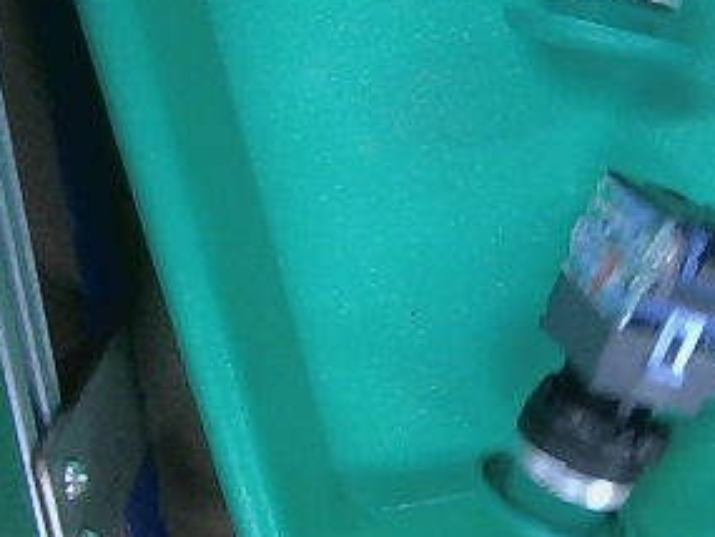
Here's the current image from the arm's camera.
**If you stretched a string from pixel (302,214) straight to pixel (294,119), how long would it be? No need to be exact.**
0.02 m

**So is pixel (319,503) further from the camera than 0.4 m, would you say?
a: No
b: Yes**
a

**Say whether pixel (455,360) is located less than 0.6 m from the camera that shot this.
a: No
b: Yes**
b

